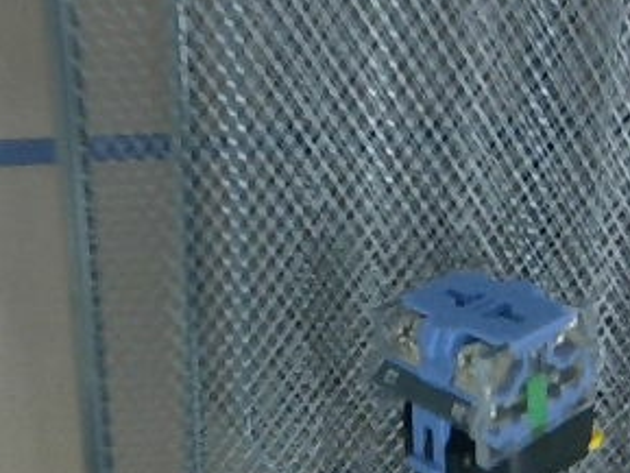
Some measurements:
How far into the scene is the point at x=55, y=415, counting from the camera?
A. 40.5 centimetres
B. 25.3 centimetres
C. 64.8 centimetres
A.
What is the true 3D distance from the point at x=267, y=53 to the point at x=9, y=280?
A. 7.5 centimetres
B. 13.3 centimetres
B.
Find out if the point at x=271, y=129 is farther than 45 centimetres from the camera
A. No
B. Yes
A.
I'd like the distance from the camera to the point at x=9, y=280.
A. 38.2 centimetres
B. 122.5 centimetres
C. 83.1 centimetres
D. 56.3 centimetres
A.
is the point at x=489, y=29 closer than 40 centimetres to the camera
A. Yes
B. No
A.
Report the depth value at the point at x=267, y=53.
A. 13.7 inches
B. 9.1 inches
A.
